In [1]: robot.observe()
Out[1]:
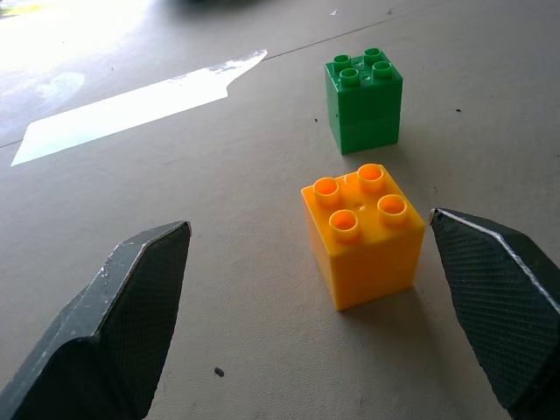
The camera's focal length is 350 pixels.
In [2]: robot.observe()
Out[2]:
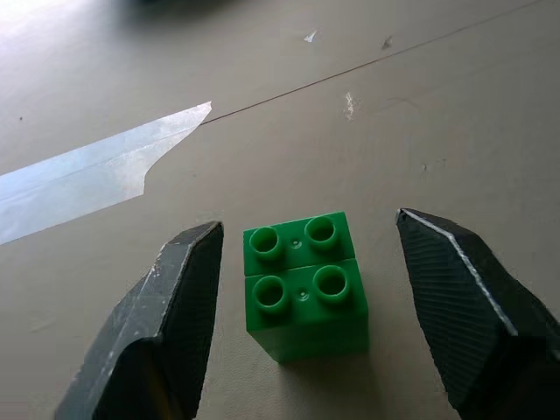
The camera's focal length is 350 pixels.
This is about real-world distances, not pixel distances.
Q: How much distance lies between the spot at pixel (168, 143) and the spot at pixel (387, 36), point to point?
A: Somewhere around 15.6 cm.
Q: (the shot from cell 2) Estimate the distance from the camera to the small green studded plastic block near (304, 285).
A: 9.5 cm or so.
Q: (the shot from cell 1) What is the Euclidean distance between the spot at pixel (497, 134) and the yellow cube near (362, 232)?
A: Straight line: 11.8 cm.
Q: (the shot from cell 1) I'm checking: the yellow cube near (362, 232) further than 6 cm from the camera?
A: Yes
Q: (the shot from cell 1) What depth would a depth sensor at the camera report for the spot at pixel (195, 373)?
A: Its depth is about 12.3 cm.
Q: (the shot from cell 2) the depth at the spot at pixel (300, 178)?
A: I'd estimate 16.7 cm.
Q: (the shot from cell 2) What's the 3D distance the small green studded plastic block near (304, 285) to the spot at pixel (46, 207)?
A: Straight line: 18.2 cm.
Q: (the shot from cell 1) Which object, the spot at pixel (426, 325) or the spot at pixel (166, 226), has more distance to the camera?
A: I'd go with the spot at pixel (426, 325).
